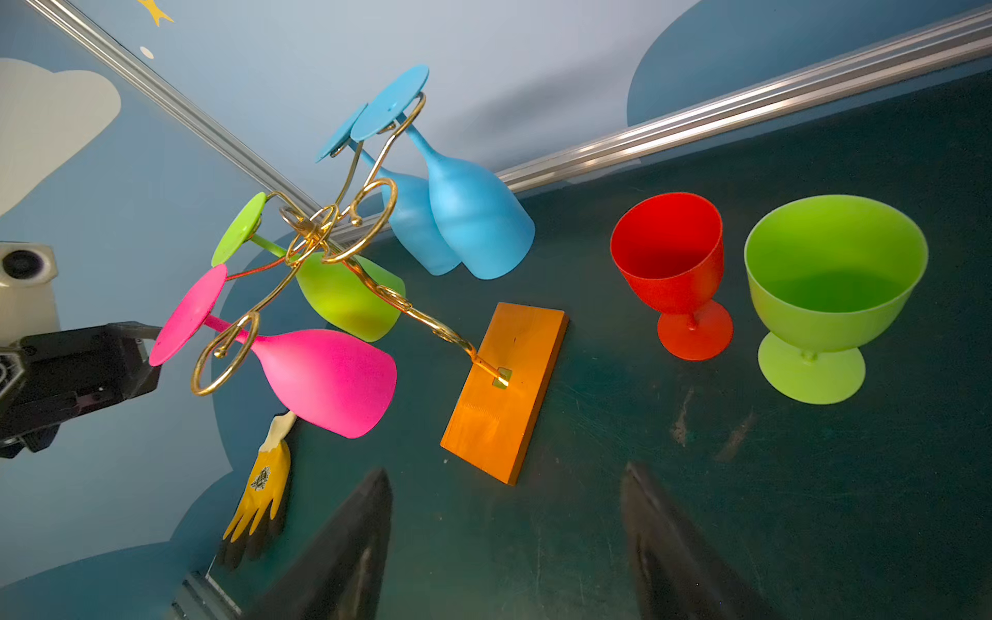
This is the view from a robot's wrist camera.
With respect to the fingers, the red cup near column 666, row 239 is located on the right.
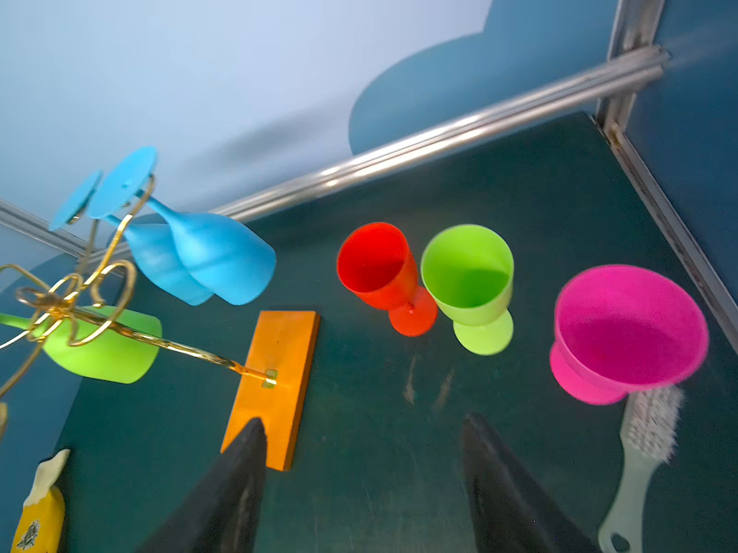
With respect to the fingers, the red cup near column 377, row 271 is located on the right.
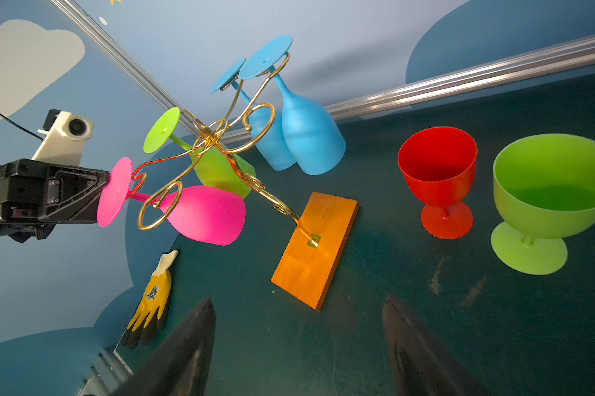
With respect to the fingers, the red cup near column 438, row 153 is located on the right.
